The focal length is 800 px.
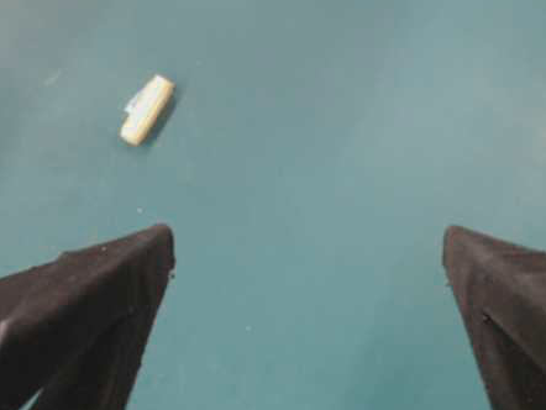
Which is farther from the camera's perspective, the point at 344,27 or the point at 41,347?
the point at 344,27

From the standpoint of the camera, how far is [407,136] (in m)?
0.311

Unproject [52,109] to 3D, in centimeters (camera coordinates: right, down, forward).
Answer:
(-7.7, -3.4, 28.7)

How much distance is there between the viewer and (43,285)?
11.4 cm

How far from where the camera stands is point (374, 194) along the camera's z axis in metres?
0.304

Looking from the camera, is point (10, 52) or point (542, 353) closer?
point (542, 353)

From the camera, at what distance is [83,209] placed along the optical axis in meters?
0.282

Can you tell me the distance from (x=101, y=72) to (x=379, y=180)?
110mm

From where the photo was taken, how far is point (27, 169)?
281 mm

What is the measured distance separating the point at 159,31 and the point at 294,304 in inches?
4.43

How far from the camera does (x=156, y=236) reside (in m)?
0.147

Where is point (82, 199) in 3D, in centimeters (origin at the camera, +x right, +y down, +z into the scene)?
(-6.6, -0.2, 28.2)

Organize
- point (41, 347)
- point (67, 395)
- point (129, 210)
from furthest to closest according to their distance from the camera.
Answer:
point (129, 210)
point (67, 395)
point (41, 347)

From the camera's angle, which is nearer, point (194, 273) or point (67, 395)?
point (67, 395)

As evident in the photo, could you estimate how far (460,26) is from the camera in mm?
325

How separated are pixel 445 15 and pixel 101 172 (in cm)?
15.1

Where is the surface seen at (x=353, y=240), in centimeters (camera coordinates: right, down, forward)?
(3.0, 1.3, 29.9)

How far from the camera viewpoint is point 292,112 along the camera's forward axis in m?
0.304

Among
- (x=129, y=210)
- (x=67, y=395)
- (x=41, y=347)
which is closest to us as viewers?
(x=41, y=347)

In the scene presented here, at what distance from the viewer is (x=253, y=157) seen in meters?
0.298

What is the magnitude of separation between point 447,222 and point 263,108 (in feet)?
0.273

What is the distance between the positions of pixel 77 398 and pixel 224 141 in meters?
0.180
